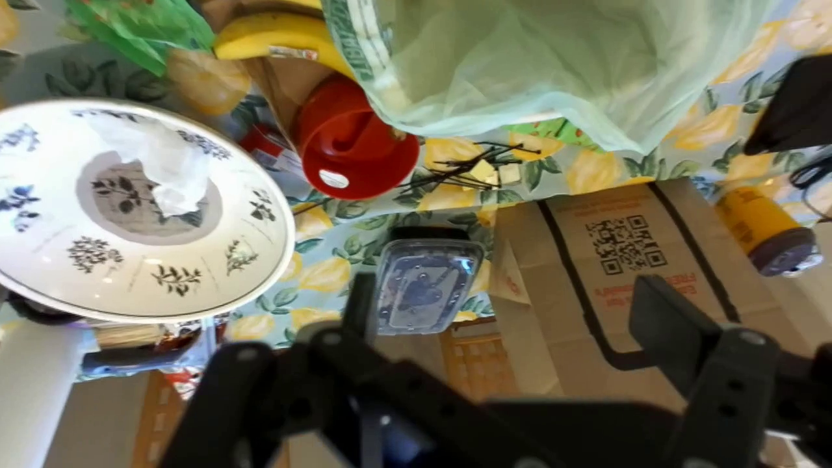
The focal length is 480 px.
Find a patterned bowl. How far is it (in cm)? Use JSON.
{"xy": [254, 214], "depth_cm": 57.7}
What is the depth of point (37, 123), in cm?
44.3
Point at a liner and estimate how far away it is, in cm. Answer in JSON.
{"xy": [552, 65], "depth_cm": 27.8}
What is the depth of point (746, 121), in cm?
62.7
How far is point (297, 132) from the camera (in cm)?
47.9
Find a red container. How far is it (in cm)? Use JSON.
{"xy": [358, 143], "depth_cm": 54.0}
